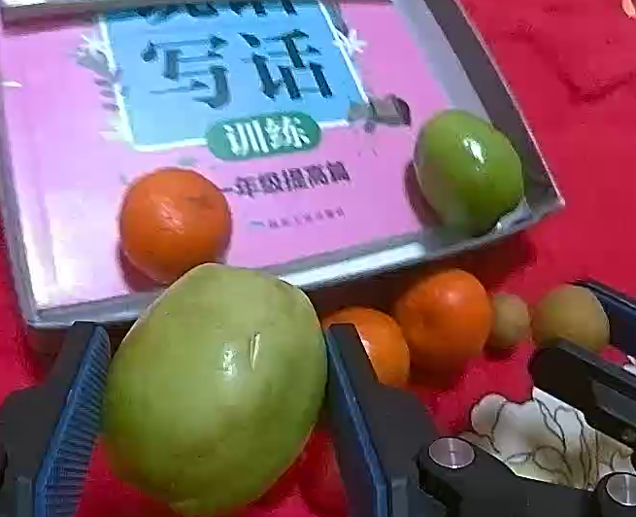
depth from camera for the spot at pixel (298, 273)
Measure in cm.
23.0 centimetres, roughly.
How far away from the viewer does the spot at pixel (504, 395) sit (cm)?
It's about 25.3 centimetres away.
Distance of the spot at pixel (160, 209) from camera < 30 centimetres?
Yep
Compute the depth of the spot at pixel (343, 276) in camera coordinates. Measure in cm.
Depth: 20.2 centimetres.
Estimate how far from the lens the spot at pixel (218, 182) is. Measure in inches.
Depth: 9.1 inches.
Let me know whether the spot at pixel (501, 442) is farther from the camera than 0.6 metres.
Nope
